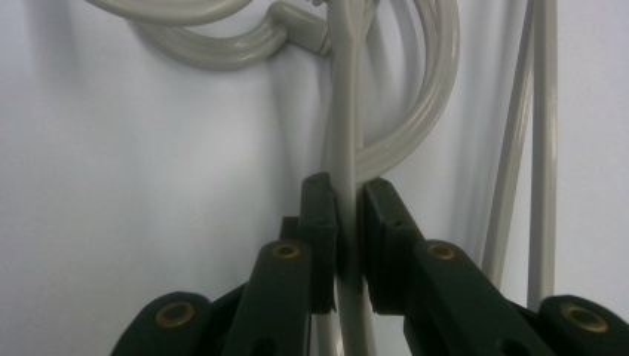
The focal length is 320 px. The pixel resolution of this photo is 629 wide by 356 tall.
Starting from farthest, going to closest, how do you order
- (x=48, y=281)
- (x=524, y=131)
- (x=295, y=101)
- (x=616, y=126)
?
(x=616, y=126), (x=524, y=131), (x=295, y=101), (x=48, y=281)

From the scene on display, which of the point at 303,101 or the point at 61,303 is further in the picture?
the point at 303,101

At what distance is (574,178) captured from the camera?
0.617 ft

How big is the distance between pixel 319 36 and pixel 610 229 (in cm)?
20.6

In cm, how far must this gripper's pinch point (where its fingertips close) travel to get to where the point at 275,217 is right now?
2.8

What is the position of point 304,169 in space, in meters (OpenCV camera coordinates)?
(-0.004, -0.003, 0.131)

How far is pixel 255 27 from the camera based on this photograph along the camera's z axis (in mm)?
126

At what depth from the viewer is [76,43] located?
0.359 feet

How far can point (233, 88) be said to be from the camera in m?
0.13

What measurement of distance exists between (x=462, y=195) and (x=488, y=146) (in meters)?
0.03

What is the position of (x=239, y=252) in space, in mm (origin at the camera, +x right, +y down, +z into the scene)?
(-27, 27, 118)

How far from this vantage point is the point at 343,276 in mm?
88

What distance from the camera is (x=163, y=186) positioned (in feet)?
0.37

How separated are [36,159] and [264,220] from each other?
7.6 cm

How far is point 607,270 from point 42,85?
0.28 m

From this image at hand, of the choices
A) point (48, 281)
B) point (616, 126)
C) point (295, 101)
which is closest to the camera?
point (48, 281)

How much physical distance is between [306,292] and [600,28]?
0.28m

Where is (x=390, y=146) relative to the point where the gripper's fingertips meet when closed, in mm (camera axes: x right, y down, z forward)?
(17, -17, -3)

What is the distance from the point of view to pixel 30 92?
10.3 cm

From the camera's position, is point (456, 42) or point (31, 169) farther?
point (456, 42)

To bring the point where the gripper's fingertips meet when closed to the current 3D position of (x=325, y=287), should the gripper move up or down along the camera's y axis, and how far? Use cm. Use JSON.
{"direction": "down", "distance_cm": 1.8}

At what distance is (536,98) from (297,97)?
13.7 cm

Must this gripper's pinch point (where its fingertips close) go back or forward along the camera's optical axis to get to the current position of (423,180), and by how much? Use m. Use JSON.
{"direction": "forward", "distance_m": 0.038}

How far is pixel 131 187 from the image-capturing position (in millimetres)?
109

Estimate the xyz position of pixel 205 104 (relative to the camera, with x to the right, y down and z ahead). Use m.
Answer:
(-0.041, -0.028, 0.121)

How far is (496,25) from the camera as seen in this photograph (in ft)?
0.60

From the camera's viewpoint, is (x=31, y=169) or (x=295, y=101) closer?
(x=31, y=169)
